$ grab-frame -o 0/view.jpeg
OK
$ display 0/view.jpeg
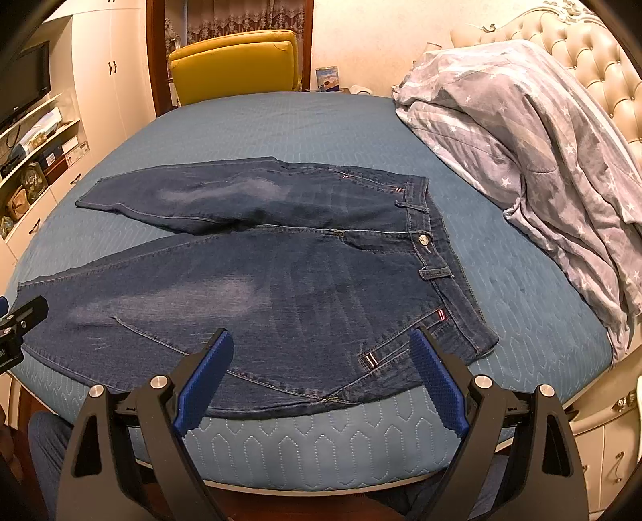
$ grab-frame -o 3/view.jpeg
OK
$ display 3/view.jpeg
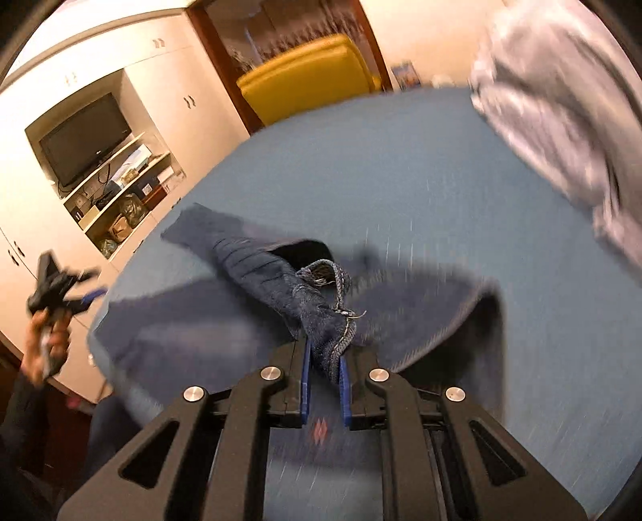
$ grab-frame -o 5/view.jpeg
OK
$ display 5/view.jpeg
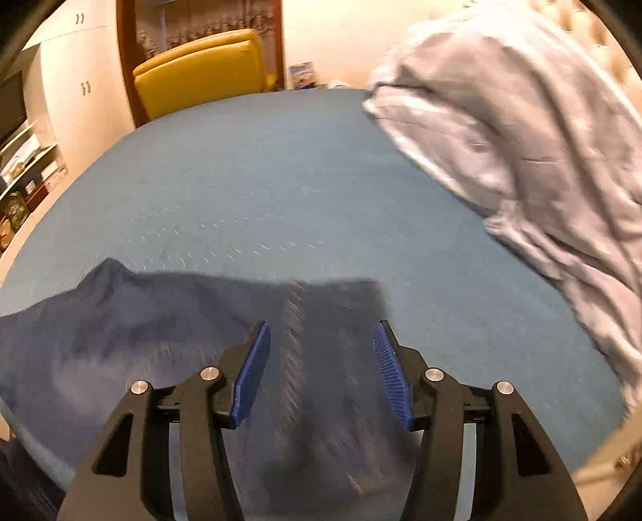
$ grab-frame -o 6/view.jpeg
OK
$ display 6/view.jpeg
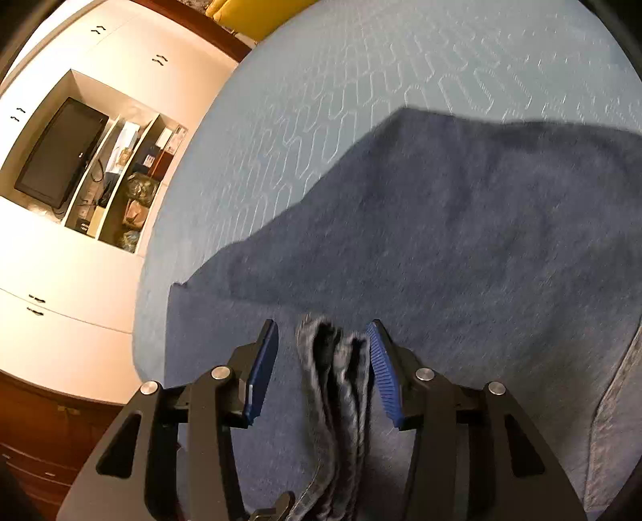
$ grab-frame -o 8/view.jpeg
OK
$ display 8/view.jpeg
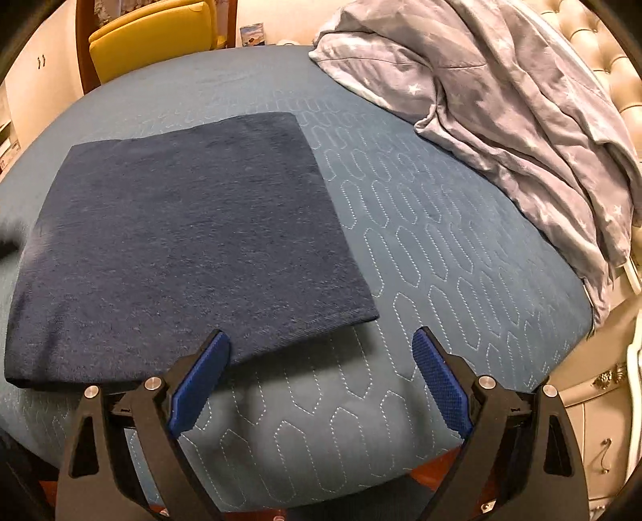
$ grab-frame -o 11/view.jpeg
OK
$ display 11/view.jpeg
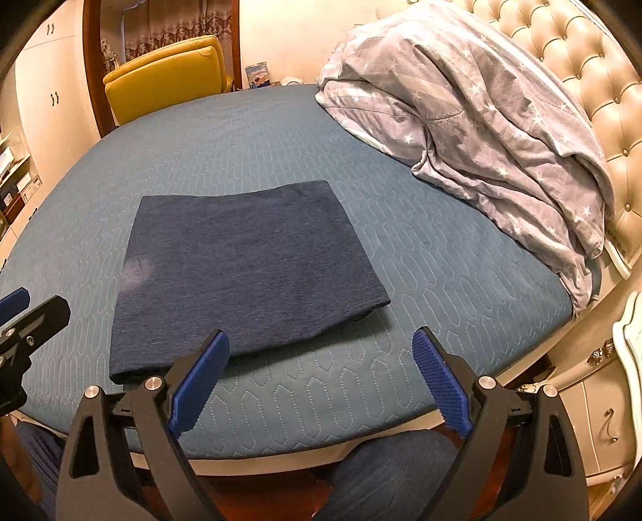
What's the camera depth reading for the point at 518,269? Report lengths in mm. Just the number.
336
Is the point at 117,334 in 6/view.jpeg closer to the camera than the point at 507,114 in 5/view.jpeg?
nope
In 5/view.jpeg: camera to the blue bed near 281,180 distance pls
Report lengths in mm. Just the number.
411
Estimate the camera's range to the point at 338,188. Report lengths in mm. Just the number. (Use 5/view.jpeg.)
390
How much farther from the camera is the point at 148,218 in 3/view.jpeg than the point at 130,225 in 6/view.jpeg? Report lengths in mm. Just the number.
343
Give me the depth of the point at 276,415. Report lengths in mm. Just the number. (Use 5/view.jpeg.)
147
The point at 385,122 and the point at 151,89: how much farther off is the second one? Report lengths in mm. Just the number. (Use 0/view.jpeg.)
699
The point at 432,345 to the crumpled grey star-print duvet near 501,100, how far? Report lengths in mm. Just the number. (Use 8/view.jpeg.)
399
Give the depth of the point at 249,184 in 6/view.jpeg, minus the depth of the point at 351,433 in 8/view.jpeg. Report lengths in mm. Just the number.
176
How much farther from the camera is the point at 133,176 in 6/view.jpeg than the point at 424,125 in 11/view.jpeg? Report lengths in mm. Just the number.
798
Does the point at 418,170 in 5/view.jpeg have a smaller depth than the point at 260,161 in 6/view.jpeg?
nope
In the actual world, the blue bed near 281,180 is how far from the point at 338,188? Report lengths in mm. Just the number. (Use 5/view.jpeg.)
102
